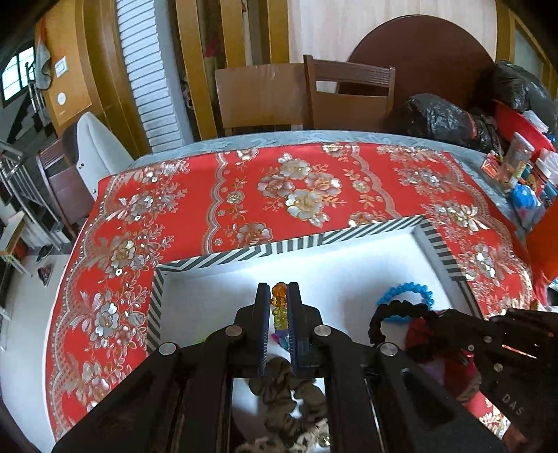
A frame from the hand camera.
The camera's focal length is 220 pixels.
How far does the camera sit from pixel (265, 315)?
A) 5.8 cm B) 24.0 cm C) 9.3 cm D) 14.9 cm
C
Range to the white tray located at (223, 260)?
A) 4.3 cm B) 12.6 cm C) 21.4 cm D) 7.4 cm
C
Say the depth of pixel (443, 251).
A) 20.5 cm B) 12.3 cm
A
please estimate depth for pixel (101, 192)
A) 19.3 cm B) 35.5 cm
B
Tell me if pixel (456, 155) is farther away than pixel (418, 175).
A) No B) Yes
B
